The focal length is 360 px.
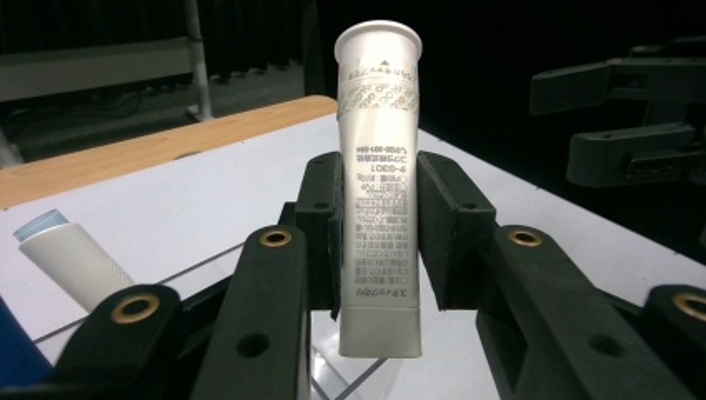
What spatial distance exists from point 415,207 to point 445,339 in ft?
0.54

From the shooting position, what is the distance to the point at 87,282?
89mm

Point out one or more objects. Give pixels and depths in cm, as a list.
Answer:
- blue cap (42, 224): 8.6 cm
- tube (378, 167): 8.8 cm

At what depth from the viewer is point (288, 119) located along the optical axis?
481mm

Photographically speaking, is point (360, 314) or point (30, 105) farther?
point (30, 105)

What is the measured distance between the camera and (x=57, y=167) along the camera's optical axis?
1.138 ft

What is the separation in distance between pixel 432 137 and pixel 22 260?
398 millimetres

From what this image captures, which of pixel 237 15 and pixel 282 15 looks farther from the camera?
pixel 282 15

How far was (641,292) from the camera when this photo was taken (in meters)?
0.27

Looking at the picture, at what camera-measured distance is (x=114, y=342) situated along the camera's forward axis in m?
0.05

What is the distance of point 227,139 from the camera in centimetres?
42.4

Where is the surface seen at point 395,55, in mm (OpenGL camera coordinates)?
(12, 38, -95)

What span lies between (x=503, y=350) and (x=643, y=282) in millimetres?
301

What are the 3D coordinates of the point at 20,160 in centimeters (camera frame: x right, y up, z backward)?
(-127.2, 14.8, -137.8)

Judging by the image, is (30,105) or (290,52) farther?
(290,52)

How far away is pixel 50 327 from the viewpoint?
0.20m

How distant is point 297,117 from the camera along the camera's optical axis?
49.0cm

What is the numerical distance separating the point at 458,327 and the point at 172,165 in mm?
285
